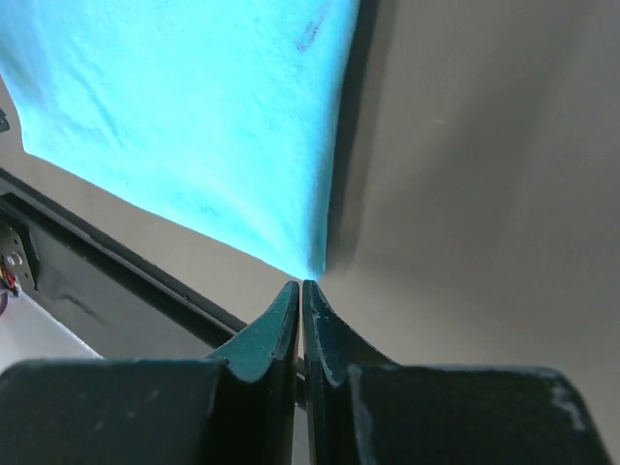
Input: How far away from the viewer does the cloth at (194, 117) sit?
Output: 0.161 meters
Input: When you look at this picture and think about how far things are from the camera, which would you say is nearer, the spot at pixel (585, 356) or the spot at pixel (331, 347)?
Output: The spot at pixel (331, 347)
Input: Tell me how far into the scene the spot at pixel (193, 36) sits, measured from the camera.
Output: 0.144 meters
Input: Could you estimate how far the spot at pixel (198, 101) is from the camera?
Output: 0.156 meters
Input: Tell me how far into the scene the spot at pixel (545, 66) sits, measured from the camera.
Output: 0.100 meters
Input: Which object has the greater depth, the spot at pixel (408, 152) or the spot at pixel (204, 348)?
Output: The spot at pixel (204, 348)
